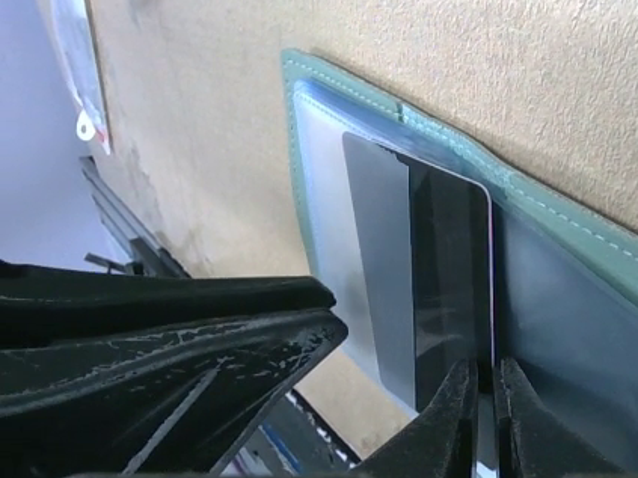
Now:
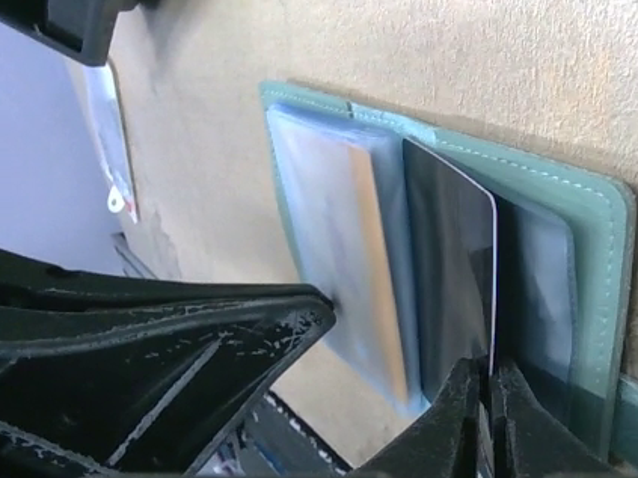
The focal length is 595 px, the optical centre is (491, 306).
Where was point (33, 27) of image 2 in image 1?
out of view
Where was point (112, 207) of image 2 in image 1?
[81, 134]
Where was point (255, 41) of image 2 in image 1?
out of view
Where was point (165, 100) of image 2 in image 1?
[148, 34]
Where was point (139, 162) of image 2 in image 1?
[114, 92]
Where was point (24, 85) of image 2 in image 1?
out of view
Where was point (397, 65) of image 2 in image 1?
[458, 70]
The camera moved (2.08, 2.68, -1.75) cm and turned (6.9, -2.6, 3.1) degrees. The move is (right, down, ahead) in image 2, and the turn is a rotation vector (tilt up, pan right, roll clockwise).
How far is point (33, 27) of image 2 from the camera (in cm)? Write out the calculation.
In image 1: out of view, so can't triangulate
Estimated depth ≈ 29.1 cm
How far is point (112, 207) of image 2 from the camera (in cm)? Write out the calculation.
In image 1: (81, 134)
Lens distortion: too large to triangulate
Estimated depth ≈ 56.0 cm
